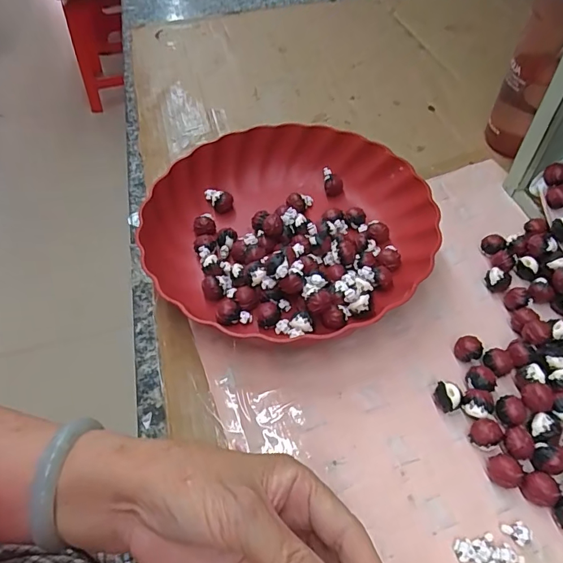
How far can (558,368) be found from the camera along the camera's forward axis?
317 millimetres

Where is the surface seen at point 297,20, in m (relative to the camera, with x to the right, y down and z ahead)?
(0.026, -0.442, 0.750)

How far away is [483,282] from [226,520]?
289 mm

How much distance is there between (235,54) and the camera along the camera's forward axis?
65.9 cm

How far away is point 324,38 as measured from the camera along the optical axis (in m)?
0.684

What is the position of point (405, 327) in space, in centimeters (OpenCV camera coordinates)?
(10.0, 3.7, 35.9)

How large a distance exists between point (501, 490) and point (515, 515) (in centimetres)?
1.5

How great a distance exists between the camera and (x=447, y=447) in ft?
0.987

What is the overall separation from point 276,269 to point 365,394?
0.114 metres

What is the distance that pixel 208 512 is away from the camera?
0.193 meters

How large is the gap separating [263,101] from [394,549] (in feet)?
1.704

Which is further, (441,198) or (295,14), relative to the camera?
(295,14)

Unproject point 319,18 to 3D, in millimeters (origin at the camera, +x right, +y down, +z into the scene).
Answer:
(64, -445, 750)

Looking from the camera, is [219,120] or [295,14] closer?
[219,120]

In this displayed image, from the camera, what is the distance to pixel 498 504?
27.8 cm

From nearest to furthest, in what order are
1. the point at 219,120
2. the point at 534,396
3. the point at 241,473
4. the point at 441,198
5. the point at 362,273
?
the point at 241,473, the point at 534,396, the point at 362,273, the point at 441,198, the point at 219,120

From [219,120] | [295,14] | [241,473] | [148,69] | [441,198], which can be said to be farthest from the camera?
[295,14]

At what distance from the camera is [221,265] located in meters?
0.376

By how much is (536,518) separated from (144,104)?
23.45 inches

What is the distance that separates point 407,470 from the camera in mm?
291

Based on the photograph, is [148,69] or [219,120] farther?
[148,69]

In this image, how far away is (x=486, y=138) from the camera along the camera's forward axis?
19.84 inches

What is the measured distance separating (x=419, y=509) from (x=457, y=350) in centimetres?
11.7
